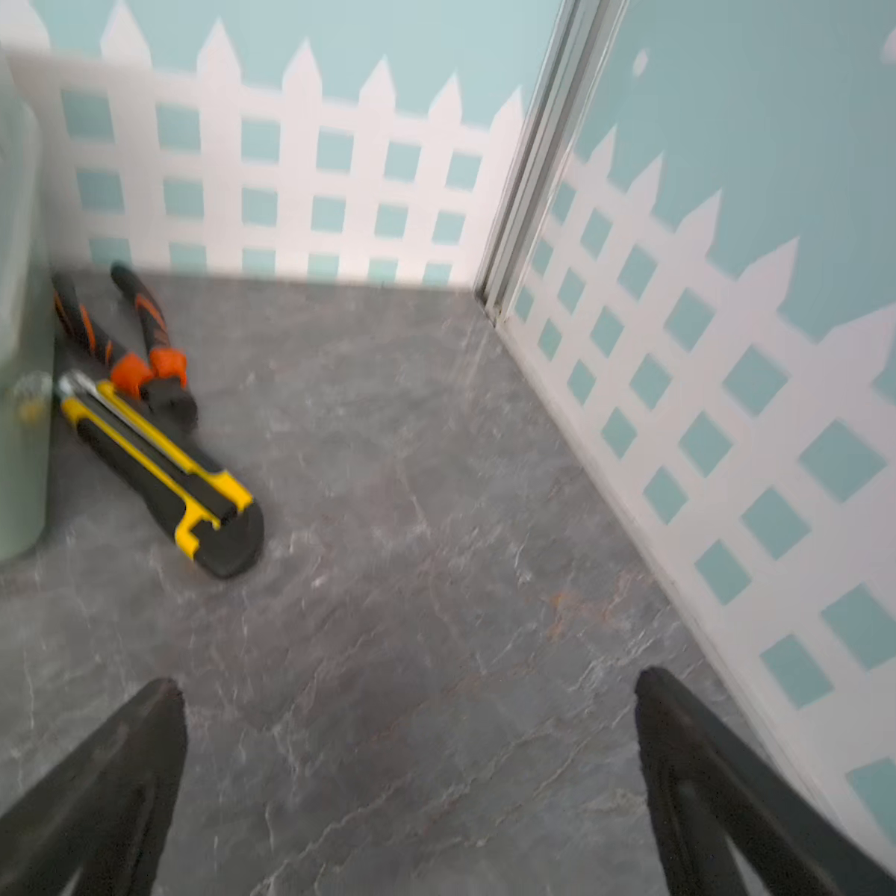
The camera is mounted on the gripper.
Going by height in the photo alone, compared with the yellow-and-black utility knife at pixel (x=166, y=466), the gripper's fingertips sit lower.
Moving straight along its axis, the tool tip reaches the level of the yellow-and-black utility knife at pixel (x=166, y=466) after 0.158 meters.
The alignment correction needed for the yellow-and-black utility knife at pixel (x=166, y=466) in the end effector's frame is 0.123 meters left and 0.040 meters down.
